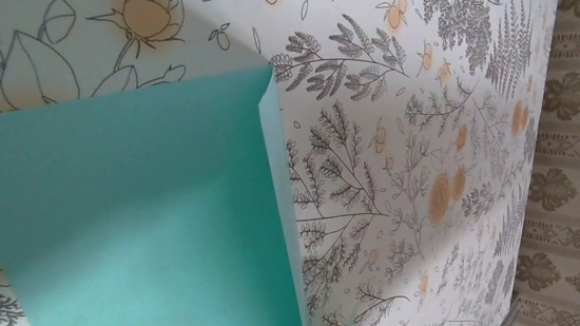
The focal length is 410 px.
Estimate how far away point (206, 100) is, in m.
0.127
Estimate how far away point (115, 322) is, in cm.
11.6
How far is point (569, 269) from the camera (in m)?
0.652
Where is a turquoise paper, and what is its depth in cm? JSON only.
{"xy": [143, 255], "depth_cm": 11.8}
